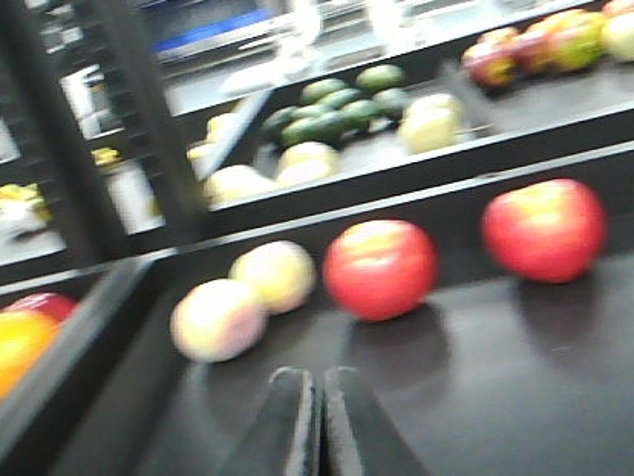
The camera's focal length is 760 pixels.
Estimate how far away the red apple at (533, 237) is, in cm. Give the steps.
Physical span ≈ 10.4 cm
Edges: (490, 251), (604, 216)
Apparent span = √((604 − 490)² + (251 − 216)²) = 119 px
Distance from the camera = focal length × physical span / apparent span = 760 × 10.4 / 119 = 66.4 cm
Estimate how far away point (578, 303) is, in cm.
65.5
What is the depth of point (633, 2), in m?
1.360
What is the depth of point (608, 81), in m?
1.198
